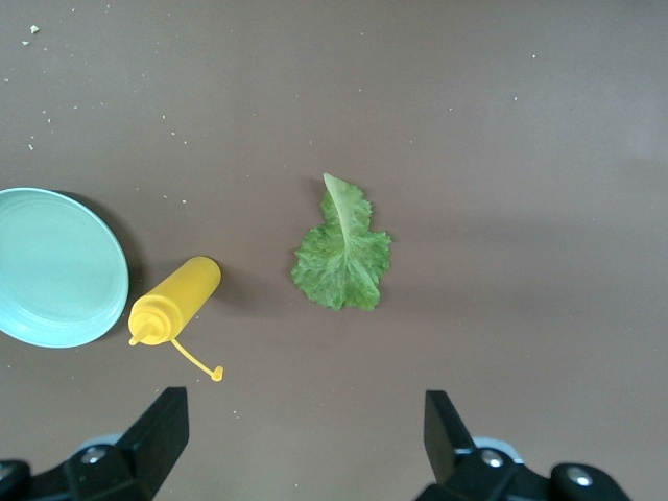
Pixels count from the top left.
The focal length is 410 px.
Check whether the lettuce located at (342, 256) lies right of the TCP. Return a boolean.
true
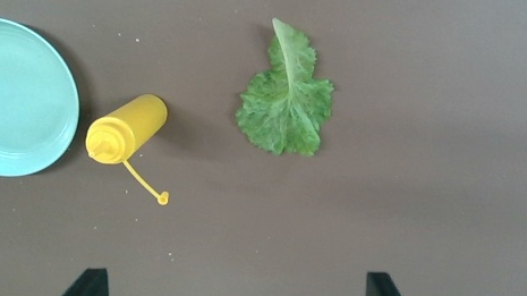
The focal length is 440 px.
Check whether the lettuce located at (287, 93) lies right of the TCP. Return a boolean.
true
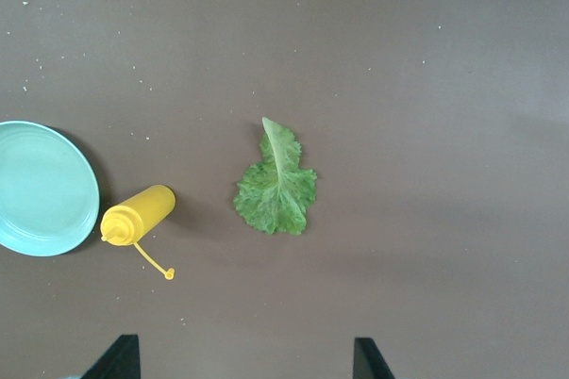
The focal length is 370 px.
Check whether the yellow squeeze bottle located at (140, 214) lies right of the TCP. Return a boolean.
false
